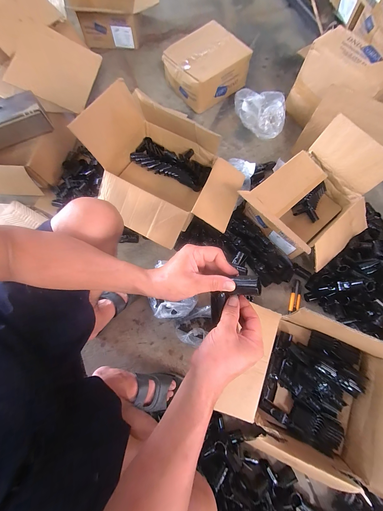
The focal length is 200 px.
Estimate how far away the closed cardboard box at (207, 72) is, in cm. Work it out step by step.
Edges: (172, 89), (245, 44)
Actual size ≈ 39.6 cm
Apparent size = √((245 - 172)² + (89 - 44)²) = 86 px
Depth = focal length × actual size / apparent size = 200 × 39.6 / 86 = 92.1 cm
